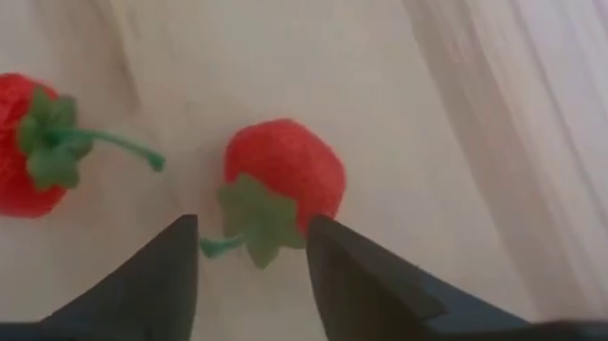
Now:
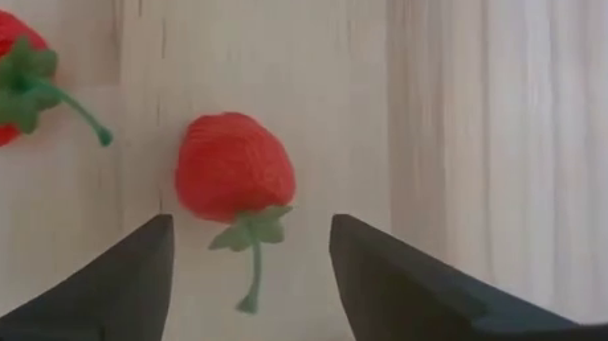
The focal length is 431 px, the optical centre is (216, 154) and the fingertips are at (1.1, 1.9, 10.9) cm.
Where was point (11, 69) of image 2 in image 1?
[36, 127]
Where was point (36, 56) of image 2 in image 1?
[56, 106]
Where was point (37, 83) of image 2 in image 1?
[66, 133]
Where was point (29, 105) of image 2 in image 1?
[66, 157]
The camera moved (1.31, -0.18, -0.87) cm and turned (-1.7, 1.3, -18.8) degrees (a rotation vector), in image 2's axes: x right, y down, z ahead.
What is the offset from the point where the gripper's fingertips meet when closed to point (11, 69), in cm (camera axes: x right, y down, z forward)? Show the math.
Same point in image 1: (36, 127)
Lens distortion: small
With the camera's turn undone = (36, 127) rotated by (1.7, -1.3, 18.8) degrees = (44, 55)
Parallax in x = 44 − 11 = 33 px
Pixels from centre = 44 − 216 = -172 px
Depth = (focal length × move right − pixels from centre × move ahead) ÷ parallax = (431 × 1.31 − (-172) × (-0.87)) ÷ 33 = (564.61 − 149.64) ÷ 33 = 414.97 ÷ 33 = 12.6 cm
Right of the camera = (x − centre x) × depth ÷ focal length = (11 − 216) × 12.6 ÷ 431 = -6.0 cm
Down from the camera = (y − centre y) × depth ÷ focal length = (69 − 154) × 12.6 ÷ 431 = -2.5 cm
From the fingertips = (right, down, depth) − fingertips = (-6.0, -2.5, 12.6) − (1.1, 1.9, 10.9) = (-7.1, -4.4, 1.7) cm
Between the fingers? no
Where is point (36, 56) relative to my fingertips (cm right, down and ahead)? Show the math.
Same point in image 1: (56, 106)
Lens distortion: small
With the camera's turn undone = (56, 106) rotated by (1.7, -1.3, 18.8) degrees = (71, 41)
Parallax in x = 71 − 36 = 35 px
Pixels from centre = 71 − 216 = -145 px
Depth = (focal length × move right − pixels from centre × move ahead) ÷ parallax = (431 × 1.31 − (-145) × (-0.87)) ÷ 35 = (564.61 − 126.15) ÷ 35 = 438.46 ÷ 35 = 12.5 cm
Right of the camera = (x − centre x) × depth ÷ focal length = (36 − 216) × 12.5 ÷ 431 = -5.2 cm
Down from the camera = (y − centre y) × depth ÷ focal length = (56 − 154) × 12.5 ÷ 431 = -2.8 cm
From the fingertips = (right, down, depth) − fingertips = (-5.2, -2.8, 12.5) − (1.1, 1.9, 10.9) = (-6.3, -4.7, 1.6) cm
Between the fingers? no
